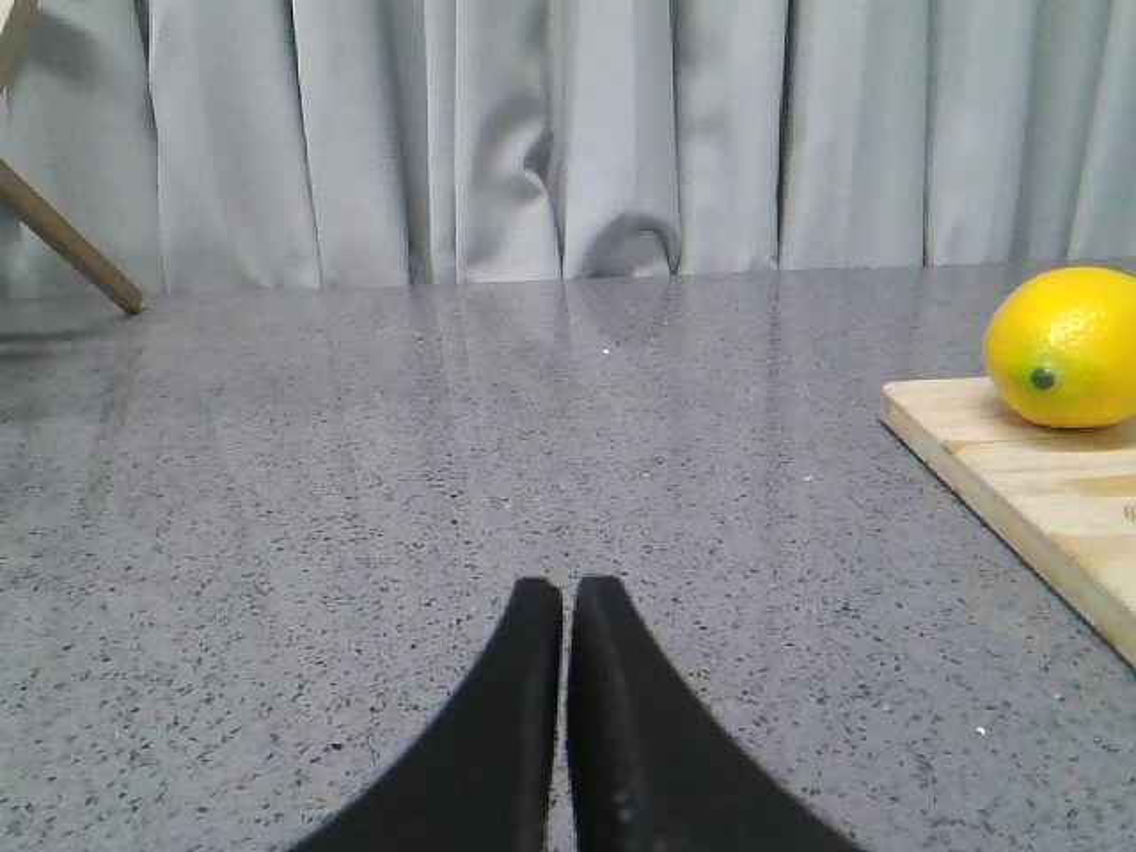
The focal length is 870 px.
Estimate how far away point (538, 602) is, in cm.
10.3
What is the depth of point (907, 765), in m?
0.218
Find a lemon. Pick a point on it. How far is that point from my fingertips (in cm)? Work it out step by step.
Where the fingertips would meet: pixel (566, 638), depth ~ 11.6 cm
Lemon: pixel (1064, 347), depth ~ 32.7 cm
Ahead = object depth - fingertip depth = 32.7 - 11.6 = 21.1 cm
Right of the fingertips ~ 18.4 cm
Down from the fingertips ~ -4.9 cm
Distance = sqrt(ahead**2 + right**2 + down**2) = sqrt(21.1**2 + 18.4**2 + (-4.9)**2) = 28.4 cm
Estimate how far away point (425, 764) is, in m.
0.072
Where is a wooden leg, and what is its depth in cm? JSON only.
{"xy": [71, 240], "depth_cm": 59.6}
